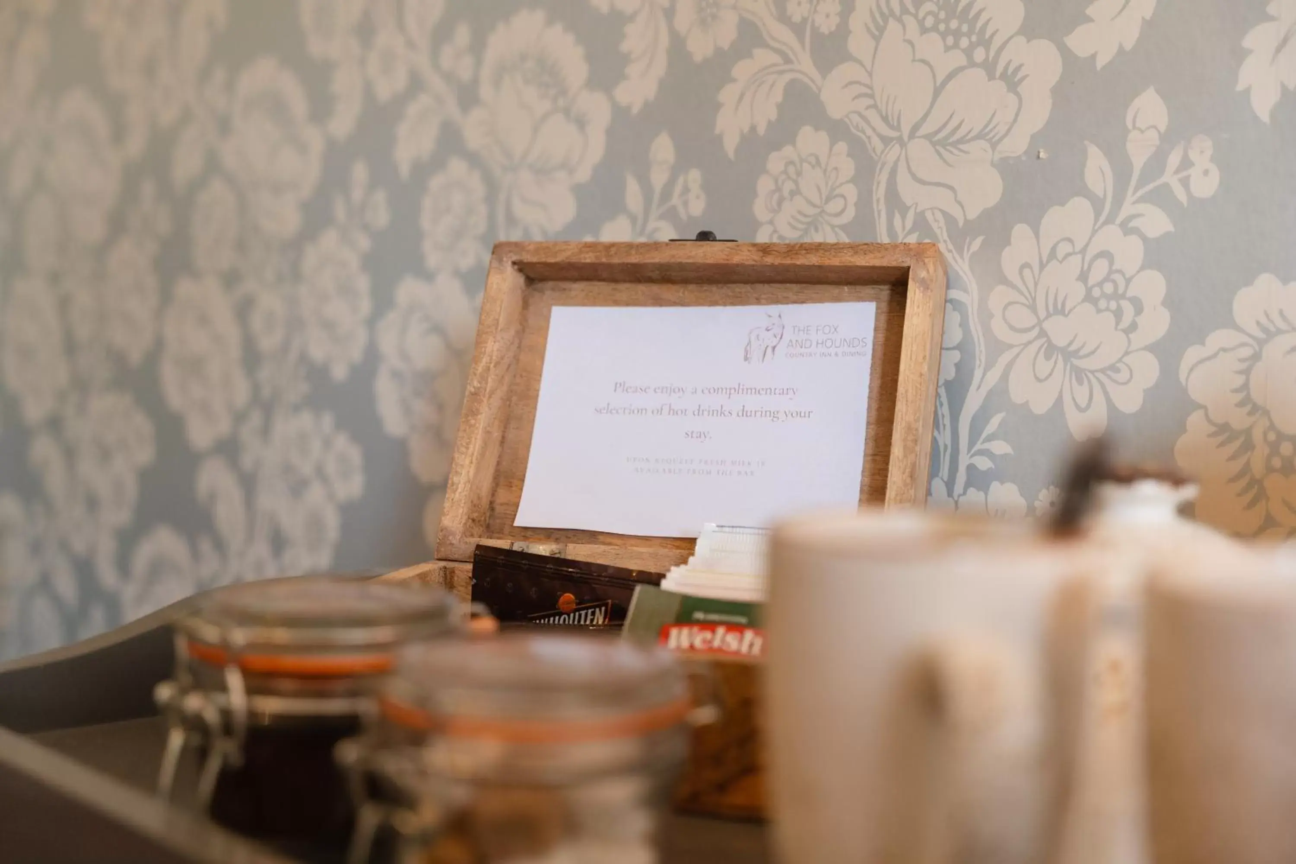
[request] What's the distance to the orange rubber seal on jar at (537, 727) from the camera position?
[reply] 41.6 cm.
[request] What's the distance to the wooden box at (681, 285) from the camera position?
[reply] 80.2 cm.
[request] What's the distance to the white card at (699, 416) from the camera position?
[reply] 77.6 cm.
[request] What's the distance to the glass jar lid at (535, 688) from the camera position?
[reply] 42.0 cm.
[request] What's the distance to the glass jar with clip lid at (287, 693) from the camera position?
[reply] 48.0 cm.
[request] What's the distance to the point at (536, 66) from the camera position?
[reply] 92.0 cm.
